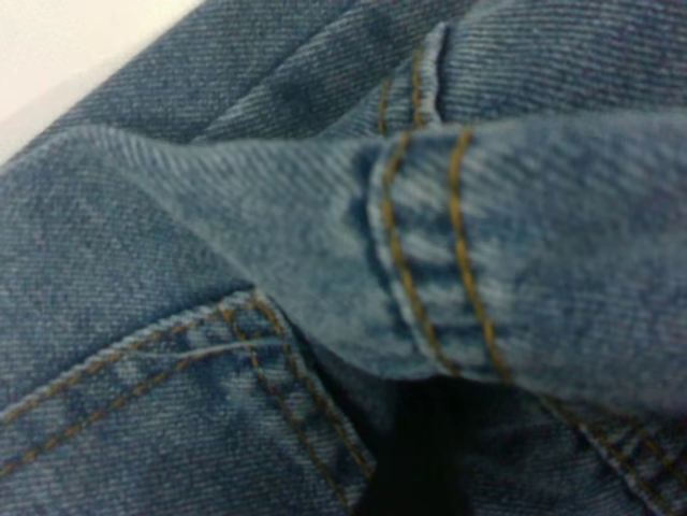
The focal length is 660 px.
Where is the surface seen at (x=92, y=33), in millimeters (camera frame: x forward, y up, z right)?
(113, 39, -44)

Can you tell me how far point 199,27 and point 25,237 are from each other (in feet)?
0.14

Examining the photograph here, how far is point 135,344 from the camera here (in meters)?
0.10

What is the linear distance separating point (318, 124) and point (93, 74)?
0.132 ft

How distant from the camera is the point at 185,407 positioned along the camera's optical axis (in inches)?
3.95

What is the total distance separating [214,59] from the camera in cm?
10.8

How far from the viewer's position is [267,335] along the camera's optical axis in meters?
0.10

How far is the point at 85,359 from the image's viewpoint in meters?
0.10

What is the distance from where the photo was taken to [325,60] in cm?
10.7

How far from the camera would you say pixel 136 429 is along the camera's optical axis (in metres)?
0.10

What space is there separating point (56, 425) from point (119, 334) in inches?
0.64

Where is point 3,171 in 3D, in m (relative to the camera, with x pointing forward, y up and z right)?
(0.107, 0.015, -0.056)

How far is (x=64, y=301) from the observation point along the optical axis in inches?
4.08

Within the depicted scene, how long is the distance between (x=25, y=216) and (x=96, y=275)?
0.01m

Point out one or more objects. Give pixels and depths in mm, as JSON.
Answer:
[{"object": "pants", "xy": [216, 269], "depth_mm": 103}]
